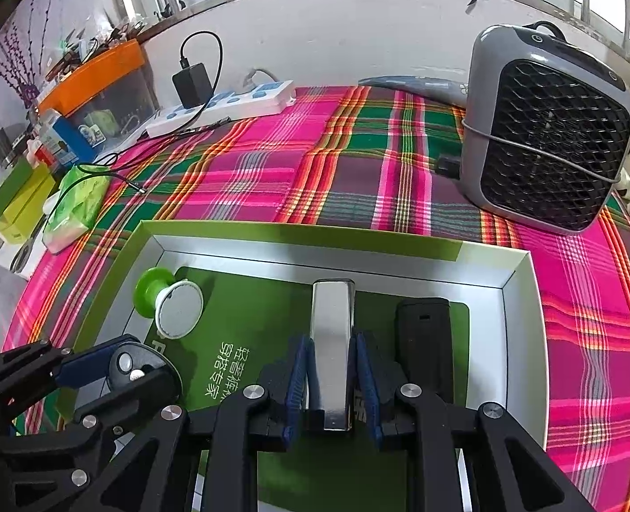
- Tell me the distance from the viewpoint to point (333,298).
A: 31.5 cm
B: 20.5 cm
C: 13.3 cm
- C
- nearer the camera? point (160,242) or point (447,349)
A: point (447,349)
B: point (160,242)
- A
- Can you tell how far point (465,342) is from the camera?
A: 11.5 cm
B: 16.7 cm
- A
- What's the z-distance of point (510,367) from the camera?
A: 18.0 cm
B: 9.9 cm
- B
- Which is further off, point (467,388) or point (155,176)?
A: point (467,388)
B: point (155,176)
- B
